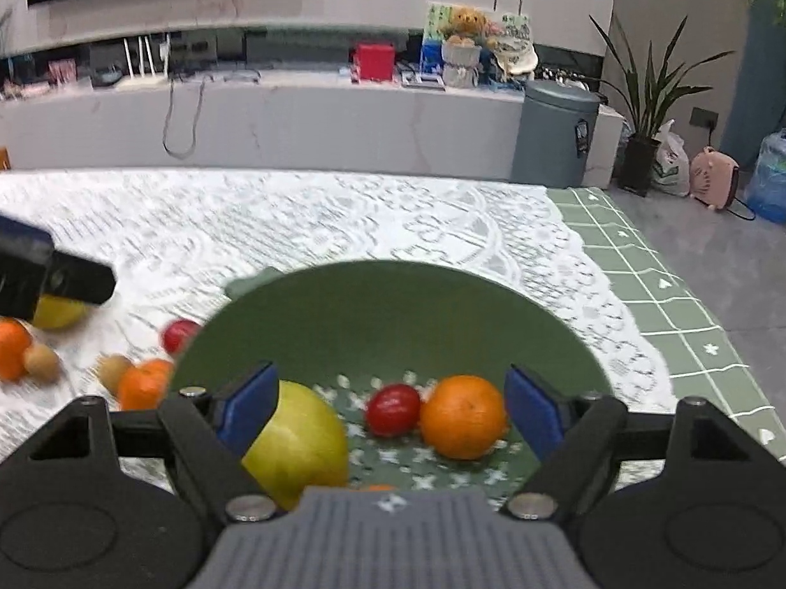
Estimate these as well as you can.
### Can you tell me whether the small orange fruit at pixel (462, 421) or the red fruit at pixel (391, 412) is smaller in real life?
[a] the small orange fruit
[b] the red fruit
b

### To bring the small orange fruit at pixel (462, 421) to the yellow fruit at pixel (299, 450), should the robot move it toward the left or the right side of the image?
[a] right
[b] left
b

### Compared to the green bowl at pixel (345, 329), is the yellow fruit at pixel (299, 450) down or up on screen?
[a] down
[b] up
a

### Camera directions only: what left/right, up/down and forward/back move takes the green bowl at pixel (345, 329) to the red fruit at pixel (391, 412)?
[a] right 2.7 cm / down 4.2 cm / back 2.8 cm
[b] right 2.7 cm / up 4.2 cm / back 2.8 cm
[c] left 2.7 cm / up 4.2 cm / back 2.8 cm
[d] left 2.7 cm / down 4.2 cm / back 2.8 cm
a

